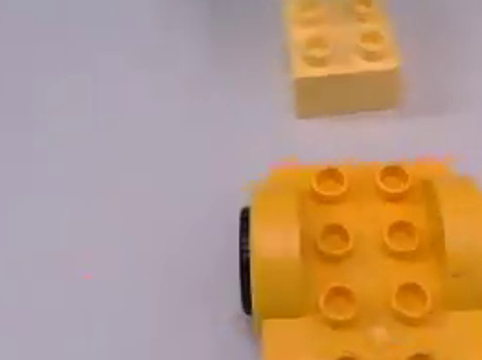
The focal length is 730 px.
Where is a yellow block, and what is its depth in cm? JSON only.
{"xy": [344, 56], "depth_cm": 21.3}
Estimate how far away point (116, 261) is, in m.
0.197
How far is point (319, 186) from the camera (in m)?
0.180
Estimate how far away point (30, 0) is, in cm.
26.3
